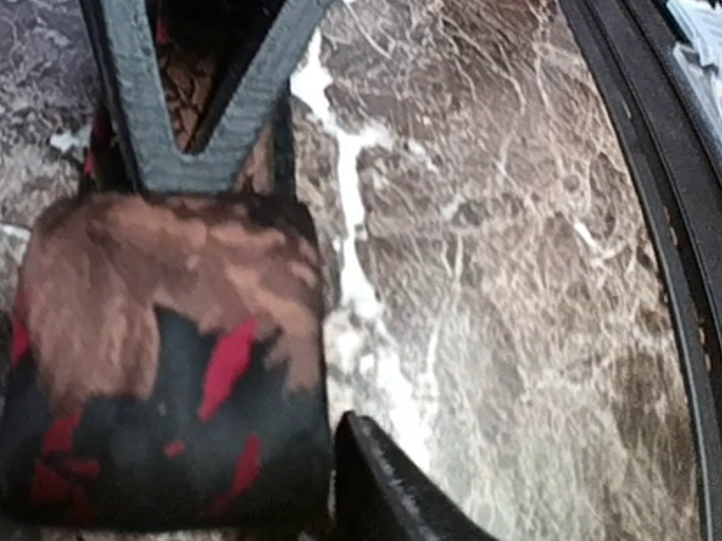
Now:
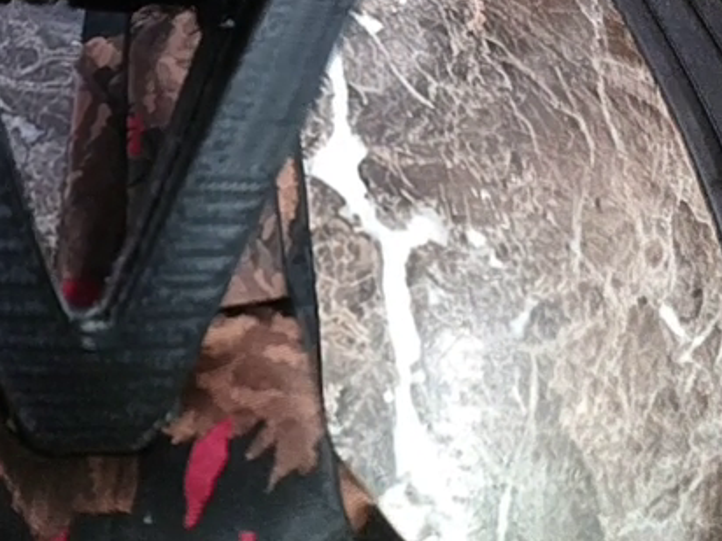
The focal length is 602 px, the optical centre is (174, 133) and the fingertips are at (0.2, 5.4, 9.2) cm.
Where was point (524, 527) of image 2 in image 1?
[450, 363]
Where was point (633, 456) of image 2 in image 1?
[548, 326]
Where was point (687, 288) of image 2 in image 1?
[601, 213]
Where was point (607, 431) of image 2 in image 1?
[524, 303]
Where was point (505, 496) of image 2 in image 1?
[434, 335]
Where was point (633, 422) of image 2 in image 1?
[548, 301]
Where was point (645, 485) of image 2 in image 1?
[560, 352]
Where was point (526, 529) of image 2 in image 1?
[452, 364]
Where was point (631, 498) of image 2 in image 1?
[547, 359]
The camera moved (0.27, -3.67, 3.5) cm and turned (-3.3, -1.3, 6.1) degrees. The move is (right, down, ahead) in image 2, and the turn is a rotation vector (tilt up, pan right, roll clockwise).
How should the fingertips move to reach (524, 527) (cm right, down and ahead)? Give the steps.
In image 1: (450, 363)
Lens distortion: too large to triangulate
Estimated depth ≈ 8.2 cm
Right of the camera ≈ 6.5 cm
Down from the camera ≈ 7.4 cm
Offset = (right, down, depth) - fingertips = (6.5, 7.4, 8.2) - (0.2, 5.4, 9.2) = (6.3, 2.0, -1.0) cm
Between the fingers? no
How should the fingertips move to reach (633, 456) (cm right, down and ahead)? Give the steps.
In image 1: (548, 326)
Lens distortion: too large to triangulate
Estimated depth ≈ 8.6 cm
Right of the camera ≈ 9.5 cm
Down from the camera ≈ 6.6 cm
Offset = (right, down, depth) - fingertips = (9.5, 6.6, 8.6) - (0.2, 5.4, 9.2) = (9.3, 1.2, -0.6) cm
Between the fingers? no
